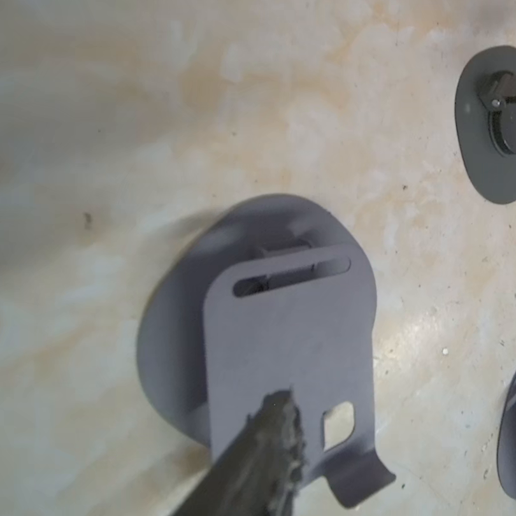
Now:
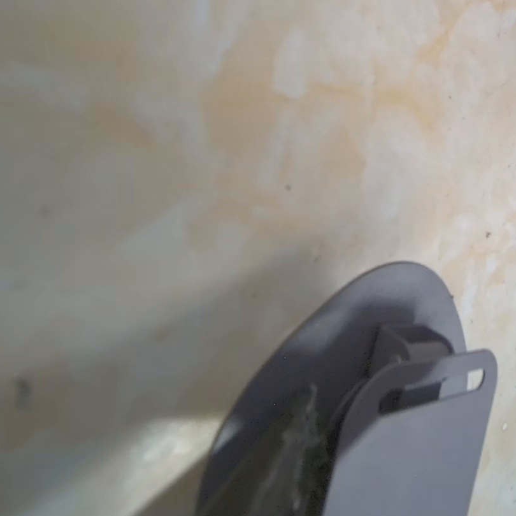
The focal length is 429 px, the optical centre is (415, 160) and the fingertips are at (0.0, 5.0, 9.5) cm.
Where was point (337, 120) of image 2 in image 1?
[266, 96]
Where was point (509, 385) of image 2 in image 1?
[447, 317]
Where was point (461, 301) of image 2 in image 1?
[382, 233]
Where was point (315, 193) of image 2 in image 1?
[253, 139]
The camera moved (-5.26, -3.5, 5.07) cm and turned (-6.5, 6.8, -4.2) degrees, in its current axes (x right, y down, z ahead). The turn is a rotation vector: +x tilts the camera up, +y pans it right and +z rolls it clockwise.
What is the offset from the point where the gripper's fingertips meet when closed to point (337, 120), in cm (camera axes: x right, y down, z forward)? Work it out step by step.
In image 1: (266, 96)
Lens distortion: small
Without the rotation = (266, 96) rotated by (6.5, -6.8, 4.2) degrees = (209, 27)
Parallax in x = 209 − 337 = -128 px
Pixels from centre = 209 − 415 = -206 px
Depth = (focal length × move right − pixels from centre × move ahead) / parallax = (429 × (-5.26) − (-206) × 5.07) / (-128) = (-2256.54 − (-1044.42)) / (-128) = -1212.12 / (-128) = 9.5 cm
Right of the camera = (x − centre x) × depth / focal length = (337 − 415) × 9.5 / 429 = -1.7 cm
Down from the camera = (y − centre y) × depth / focal length = (120 − 160) × 9.5 / 429 = -0.9 cm
From the fingertips = (right, down, depth) − fingertips = (-1.7, -0.9, 9.5) − (0.0, 5.0, 9.5) = (-1.7, -5.9, 0.0) cm
If I closed now, would that point be between the fingertips? no
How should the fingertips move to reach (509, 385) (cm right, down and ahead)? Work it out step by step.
In image 1: (447, 317)
Lens distortion: small
Without the rotation = (447, 317) rotated by (6.5, -6.8, 4.2) degrees = (386, 264)
Parallax in x = 386 − 509 = -123 px
Pixels from centre = 386 − 415 = -29 px
Depth = (focal length × move right − pixels from centre × move ahead) / parallax = (429 × (-5.26) − (-29) × 5.07) / (-123) = (-2256.54 − (-147.03)) / (-123) = -2109.51 / (-123) = 17.2 cm
Right of the camera ≈ 3.7 cm
Down from the camera ≈ 8.4 cm
From the fingertips = (right, down, depth) − fingertips = (3.7, 8.4, 17.2) − (0.0, 5.0, 9.5) = (3.7, 3.4, 7.7) cm
If I closed now, would that point be between the fingertips? no
